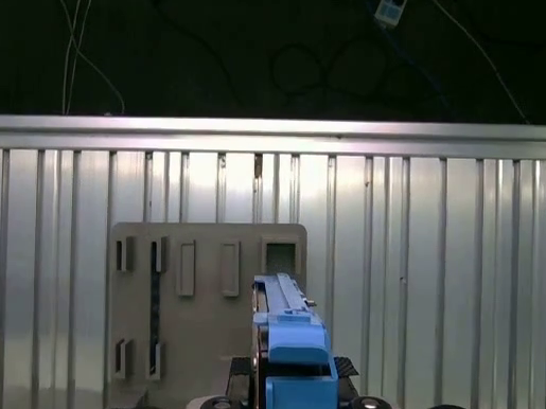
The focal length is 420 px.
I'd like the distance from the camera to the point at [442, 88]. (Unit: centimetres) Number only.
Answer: 129.9
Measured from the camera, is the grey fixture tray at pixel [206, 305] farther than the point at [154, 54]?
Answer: No.
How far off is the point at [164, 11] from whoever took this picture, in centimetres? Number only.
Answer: 131.4
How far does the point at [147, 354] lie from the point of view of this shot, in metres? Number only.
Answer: 0.416
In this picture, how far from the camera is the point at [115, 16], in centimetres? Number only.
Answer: 131.6
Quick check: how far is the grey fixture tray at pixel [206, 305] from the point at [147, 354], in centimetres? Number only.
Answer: 7.5
